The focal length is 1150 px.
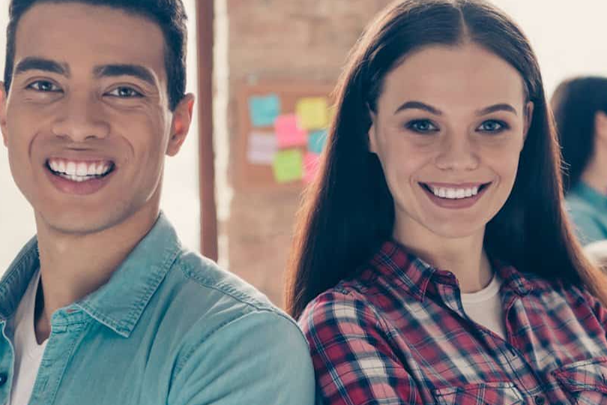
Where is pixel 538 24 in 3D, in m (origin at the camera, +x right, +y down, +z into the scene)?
(0.92, -0.70, 4.53)

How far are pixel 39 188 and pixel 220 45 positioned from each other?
9.54 feet

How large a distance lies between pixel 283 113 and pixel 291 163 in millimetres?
178

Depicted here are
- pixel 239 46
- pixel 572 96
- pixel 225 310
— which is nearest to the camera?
pixel 225 310

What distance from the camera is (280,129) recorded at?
412cm

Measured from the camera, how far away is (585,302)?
4.98 feet

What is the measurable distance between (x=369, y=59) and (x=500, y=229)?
0.30 m

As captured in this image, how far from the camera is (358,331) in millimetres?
1325

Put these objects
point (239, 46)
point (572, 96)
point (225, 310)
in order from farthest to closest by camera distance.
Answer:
point (239, 46) → point (572, 96) → point (225, 310)

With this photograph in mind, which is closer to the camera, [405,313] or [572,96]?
[405,313]

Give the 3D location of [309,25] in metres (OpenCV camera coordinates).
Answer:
(0.03, -0.61, 4.10)

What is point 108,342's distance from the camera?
130cm

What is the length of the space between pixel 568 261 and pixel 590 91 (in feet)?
6.30

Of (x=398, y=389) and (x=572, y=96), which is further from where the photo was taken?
(x=572, y=96)

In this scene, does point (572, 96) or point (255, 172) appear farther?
point (255, 172)

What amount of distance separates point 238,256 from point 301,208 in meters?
2.62

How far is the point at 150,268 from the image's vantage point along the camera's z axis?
134 cm

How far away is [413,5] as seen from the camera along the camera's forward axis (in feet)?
4.75

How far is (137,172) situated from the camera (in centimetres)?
134

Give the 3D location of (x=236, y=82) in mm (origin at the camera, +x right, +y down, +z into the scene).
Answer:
(-227, -414, 4125)

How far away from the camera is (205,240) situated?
4.38m

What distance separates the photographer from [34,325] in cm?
140

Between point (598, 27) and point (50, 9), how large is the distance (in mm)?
3535
